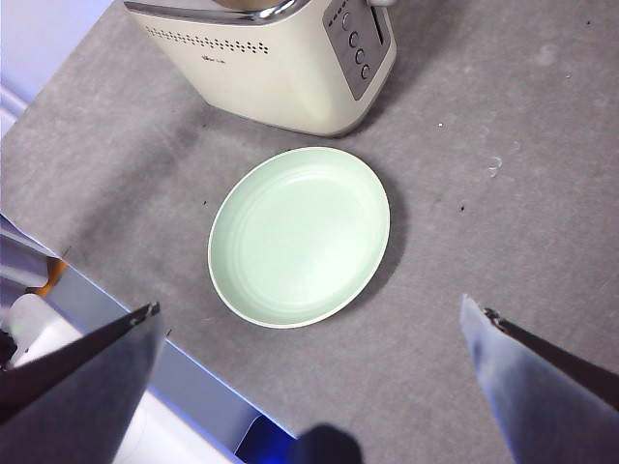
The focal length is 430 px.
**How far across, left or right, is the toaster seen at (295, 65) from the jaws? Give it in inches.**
That's 0.7 inches left.

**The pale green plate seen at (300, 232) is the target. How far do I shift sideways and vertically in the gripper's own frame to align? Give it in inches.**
You'd move 0.7 inches left and 3.8 inches down.

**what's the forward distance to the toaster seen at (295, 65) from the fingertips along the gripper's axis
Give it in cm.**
About 29.8 centimetres.

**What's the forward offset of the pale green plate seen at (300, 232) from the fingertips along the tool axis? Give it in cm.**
It's 31.3 centimetres.

